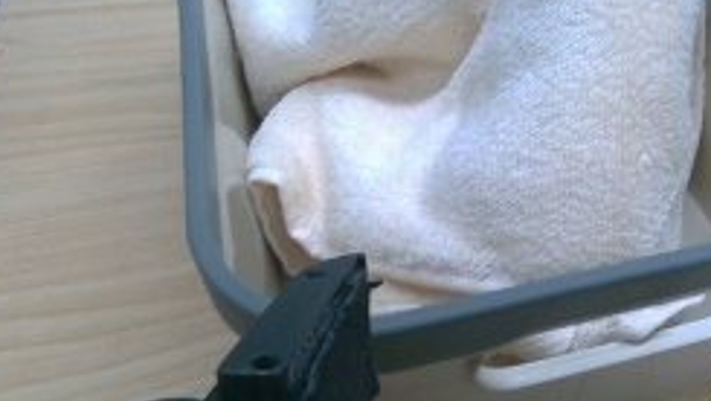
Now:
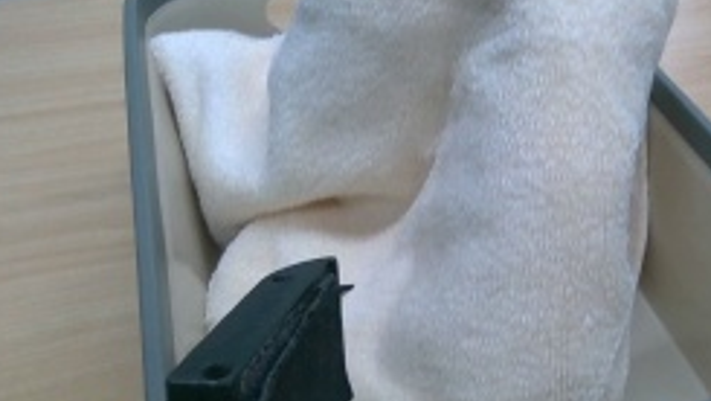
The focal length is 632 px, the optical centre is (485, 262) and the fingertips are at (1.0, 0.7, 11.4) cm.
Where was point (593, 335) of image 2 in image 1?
[648, 176]
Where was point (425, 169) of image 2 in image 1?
[476, 27]
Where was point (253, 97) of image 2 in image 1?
out of view
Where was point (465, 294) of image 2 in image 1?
[517, 124]
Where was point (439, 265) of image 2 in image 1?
[490, 103]
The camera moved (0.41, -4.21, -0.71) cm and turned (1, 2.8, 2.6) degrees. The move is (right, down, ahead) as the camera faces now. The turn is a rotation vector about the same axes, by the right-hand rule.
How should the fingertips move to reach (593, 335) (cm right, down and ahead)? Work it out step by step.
Match in image 1: (648, 176)
Lens distortion: small
Corrected for the turn = (648, 176) rotated by (-1, -2.8, -2.6) degrees = (611, 182)
Parallax in y = 182 - 335 = -153 px
Pixels from centre = 182 - 262 = -80 px
Depth = (focal length * move down - pixels from centre * move ahead) / parallax = (632 * (-4.21) - (-80) * (-0.71)) / (-153) = (-2660.72 - 56.8) / (-153) = -2717.52 / (-153) = 17.8 cm
Right of the camera = (x - centre x) * depth / focal length = (593 - 485) * 17.8 / 632 = 3.0 cm
Down from the camera = (y - centre y) * depth / focal length = (335 - 262) * 17.8 / 632 = 2.1 cm
Offset = (right, down, depth) - fingertips = (3.0, 2.1, 17.8) - (1.0, 0.7, 11.4) = (2.0, 1.4, 6.4) cm
Would closing now pinch that exact spot? no
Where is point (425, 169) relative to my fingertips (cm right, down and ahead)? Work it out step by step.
Match in image 1: (476, 27)
Lens distortion: small
Corrected for the turn = (476, 27) rotated by (-1, -2.8, -2.6) degrees = (435, 40)
Parallax in y = 40 - 169 = -129 px
Pixels from centre = 40 - 262 = -222 px
Depth = (focal length * move down - pixels from centre * move ahead) / parallax = (632 * (-4.21) - (-222) * (-0.71)) / (-129) = (-2660.72 - 157.62) / (-129) = -2818.34 / (-129) = 21.8 cm
Right of the camera = (x - centre x) * depth / focal length = (425 - 485) * 21.8 / 632 = -2.1 cm
Down from the camera = (y - centre y) * depth / focal length = (169 - 262) * 21.8 / 632 = -3.2 cm
Offset = (right, down, depth) - fingertips = (-2.1, -3.2, 21.8) - (1.0, 0.7, 11.4) = (-3.1, -3.9, 10.4) cm
Would closing now pinch that exact spot? no
